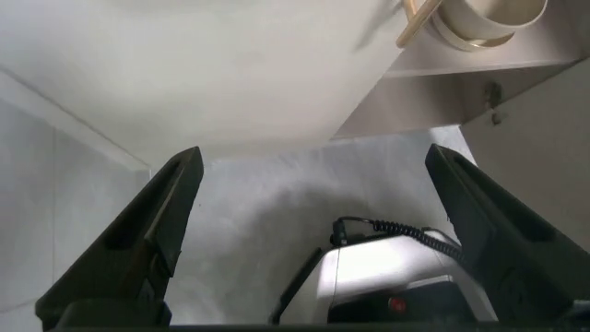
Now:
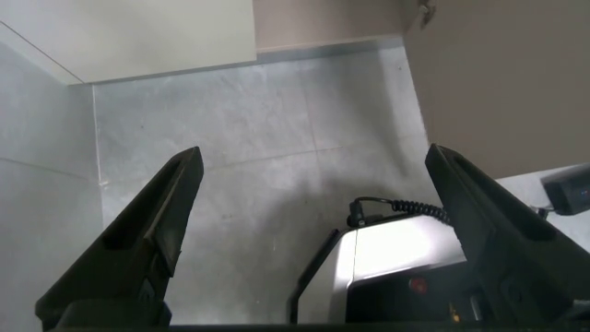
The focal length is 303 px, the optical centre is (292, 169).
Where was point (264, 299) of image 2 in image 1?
out of view
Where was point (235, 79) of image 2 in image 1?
[292, 158]
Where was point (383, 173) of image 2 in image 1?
hidden
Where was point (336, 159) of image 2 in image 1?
hidden
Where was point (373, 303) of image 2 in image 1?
out of view
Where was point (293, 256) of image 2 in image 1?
out of view
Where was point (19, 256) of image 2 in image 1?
out of view
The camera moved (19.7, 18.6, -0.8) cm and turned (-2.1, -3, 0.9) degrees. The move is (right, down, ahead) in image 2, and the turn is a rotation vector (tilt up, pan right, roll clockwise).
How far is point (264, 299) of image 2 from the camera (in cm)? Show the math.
Match in image 1: out of view, so can't triangulate
Depth ≈ 73.9 cm
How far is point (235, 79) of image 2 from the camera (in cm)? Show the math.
Match in image 1: (292, 158)
Lens distortion: small
Corrected for the turn = (292, 158) rotated by (2.1, 3, -0.9) degrees = (308, 147)
Shift in x = 308 - 235 = 73 px
Pixels from centre = 308 - 292 = 16 px
Depth = (focal length · move right - pixels from centre · move ahead) / shift = (303 · 19.7 - 16 · (-0.8)) / 73 = (5969.1 - (-12.8)) / 73 = 5981.9 / 73 = 81.9 cm
